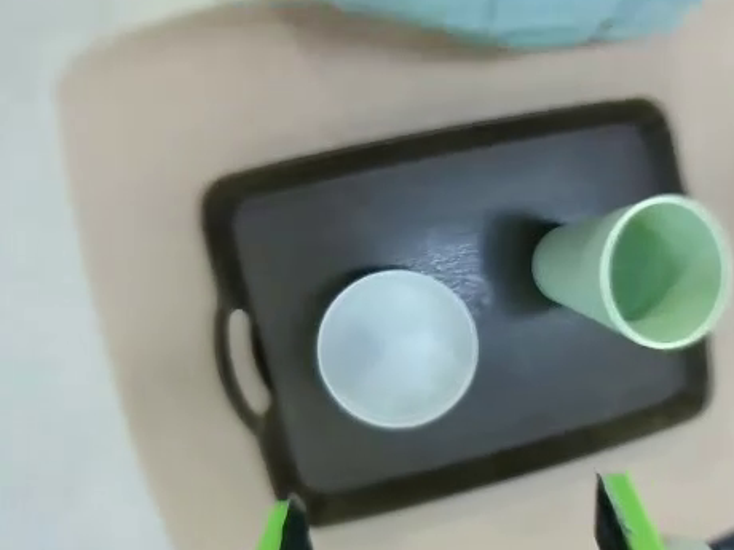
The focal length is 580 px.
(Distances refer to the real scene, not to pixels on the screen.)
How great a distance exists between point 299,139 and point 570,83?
0.236 m

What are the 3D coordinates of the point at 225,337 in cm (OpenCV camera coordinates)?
(-11.0, 4.8, 44.0)

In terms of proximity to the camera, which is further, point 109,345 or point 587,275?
point 109,345

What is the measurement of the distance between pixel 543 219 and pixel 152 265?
0.315 metres

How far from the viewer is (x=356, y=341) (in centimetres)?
43.6

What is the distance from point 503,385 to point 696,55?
35.8 cm

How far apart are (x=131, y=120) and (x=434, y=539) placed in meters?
0.432

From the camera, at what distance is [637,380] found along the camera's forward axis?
0.472 m

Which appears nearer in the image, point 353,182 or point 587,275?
point 587,275

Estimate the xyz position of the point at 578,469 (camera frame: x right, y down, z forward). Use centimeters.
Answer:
(19.2, 17.9, 48.6)

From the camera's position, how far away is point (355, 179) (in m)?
0.442

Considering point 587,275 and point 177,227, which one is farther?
point 177,227

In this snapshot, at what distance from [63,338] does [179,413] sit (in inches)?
4.80

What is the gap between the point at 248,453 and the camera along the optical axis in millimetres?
445

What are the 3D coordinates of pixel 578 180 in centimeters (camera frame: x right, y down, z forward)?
(17.7, -8.1, 46.2)

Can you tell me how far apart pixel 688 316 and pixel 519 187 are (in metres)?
0.190

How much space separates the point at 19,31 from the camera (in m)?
0.437

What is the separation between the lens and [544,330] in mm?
467

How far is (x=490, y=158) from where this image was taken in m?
0.453

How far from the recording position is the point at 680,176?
1.522 feet

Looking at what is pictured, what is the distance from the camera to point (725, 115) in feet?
1.500
